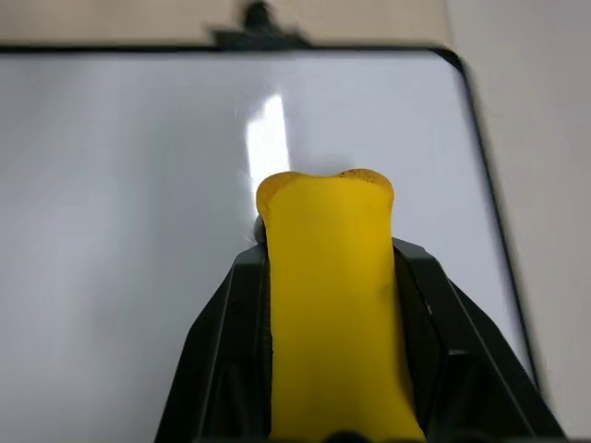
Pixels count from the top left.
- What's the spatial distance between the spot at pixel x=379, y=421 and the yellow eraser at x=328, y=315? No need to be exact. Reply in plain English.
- Estimated: 22 mm.
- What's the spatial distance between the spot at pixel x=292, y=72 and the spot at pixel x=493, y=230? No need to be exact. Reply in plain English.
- Estimated: 83 mm.
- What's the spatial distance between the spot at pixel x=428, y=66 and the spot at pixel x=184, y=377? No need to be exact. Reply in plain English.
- Estimated: 124 mm.
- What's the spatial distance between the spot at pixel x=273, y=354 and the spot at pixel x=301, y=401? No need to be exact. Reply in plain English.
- Estimated: 10 mm.
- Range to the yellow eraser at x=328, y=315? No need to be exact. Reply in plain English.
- Somewhere near 75 mm.
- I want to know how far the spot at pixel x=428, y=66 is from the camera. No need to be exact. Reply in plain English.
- Estimated at 127 mm.
